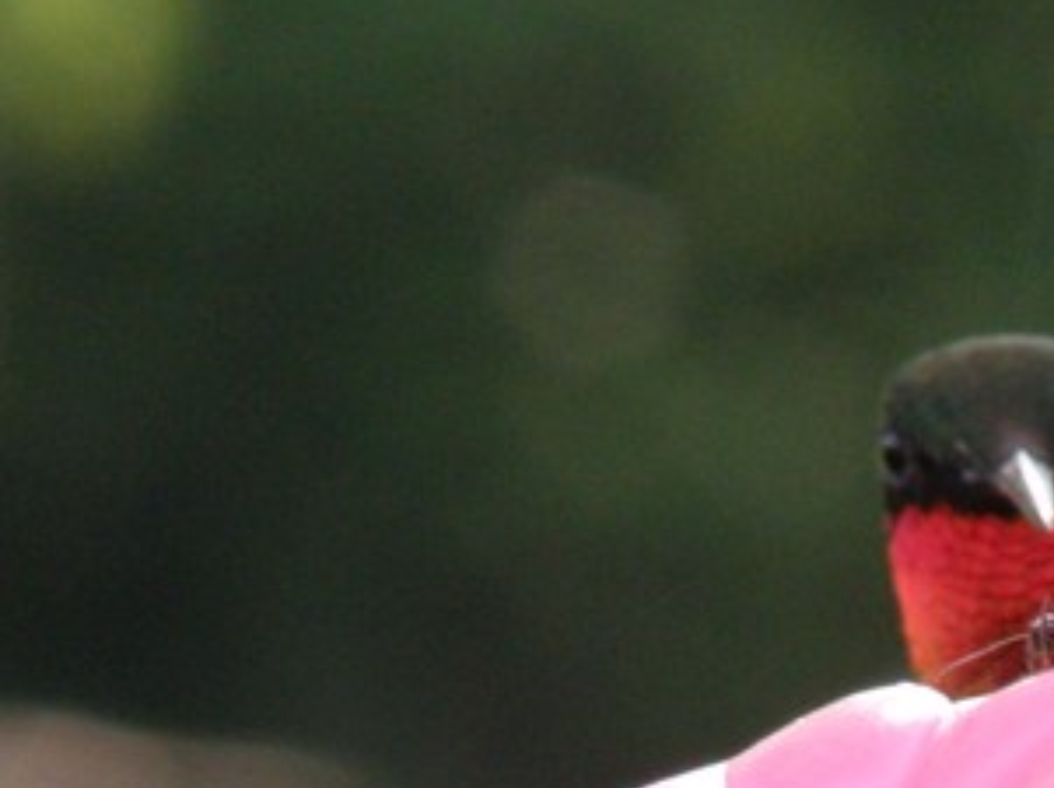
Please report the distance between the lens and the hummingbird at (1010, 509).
Roughly 0.255 meters.
